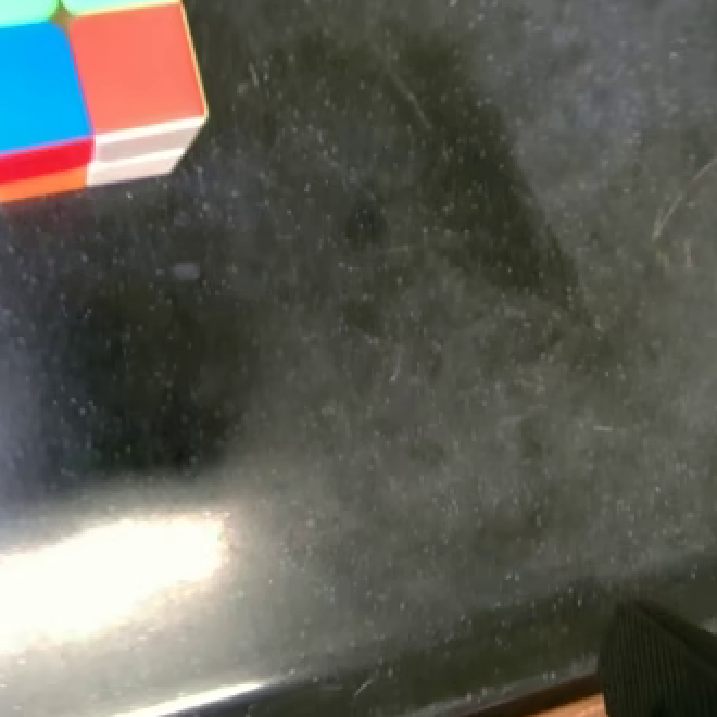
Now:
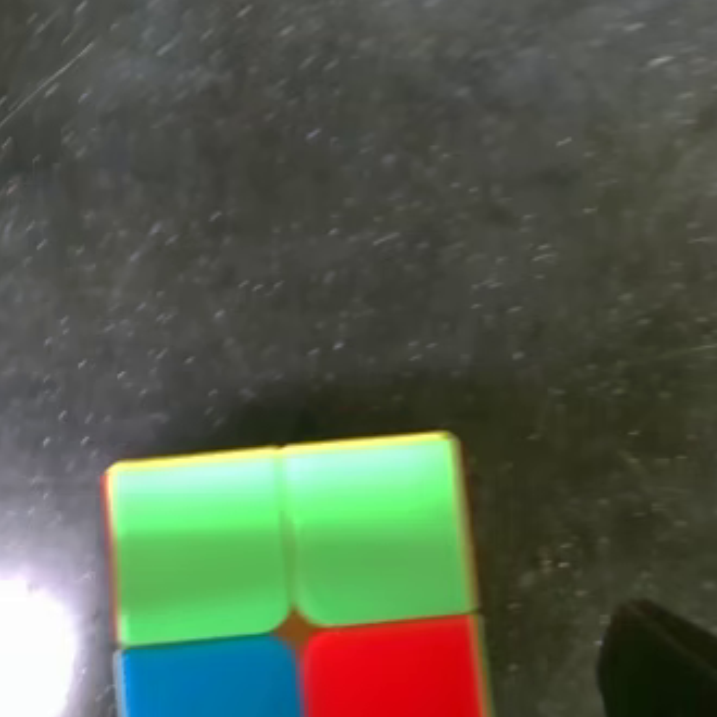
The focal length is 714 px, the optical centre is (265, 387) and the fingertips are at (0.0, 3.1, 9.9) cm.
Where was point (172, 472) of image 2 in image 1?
out of view
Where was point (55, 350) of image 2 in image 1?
out of view
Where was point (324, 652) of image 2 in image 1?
[83, 30]
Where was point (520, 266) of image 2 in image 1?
out of view
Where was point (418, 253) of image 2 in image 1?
out of view
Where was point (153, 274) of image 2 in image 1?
out of view
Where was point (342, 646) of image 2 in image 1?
[93, 25]
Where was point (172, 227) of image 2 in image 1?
out of view
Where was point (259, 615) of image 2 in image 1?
[39, 9]
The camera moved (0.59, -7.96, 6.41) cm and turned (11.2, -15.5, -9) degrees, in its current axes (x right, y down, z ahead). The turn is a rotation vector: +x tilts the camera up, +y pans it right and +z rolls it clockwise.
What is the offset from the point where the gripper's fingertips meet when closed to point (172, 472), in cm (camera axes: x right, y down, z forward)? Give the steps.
In image 1: out of view, so can't triangulate
Depth by eye ≈ 9.7 cm
Right of the camera = (x − centre x) × depth / focal length = (172 − 265) × 9.7 / 714 = -1.3 cm
Down from the camera = (y − centre y) × depth / focal length = (472 − 387) × 9.7 / 714 = 1.2 cm
From the fingertips = (right, down, depth) − fingertips = (-1.3, 1.2, 9.7) − (0.0, 3.1, 9.9) = (-1.3, -1.9, -0.2) cm
Between the fingers? maybe
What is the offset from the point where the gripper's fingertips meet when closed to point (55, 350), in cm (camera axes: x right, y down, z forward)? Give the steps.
In image 1: out of view, so can't triangulate
Depth by eye ≈ 15.1 cm
Right of the camera = (x − centre x) × depth / focal length = (55 − 265) × 15.1 / 714 = -4.4 cm
Down from the camera = (y − centre y) × depth / focal length = (350 − 387) × 15.1 / 714 = -0.8 cm
From the fingertips = (right, down, depth) − fingertips = (-4.4, -0.8, 15.1) − (0.0, 3.1, 9.9) = (-4.4, -3.9, 5.2) cm
Between the fingers? no
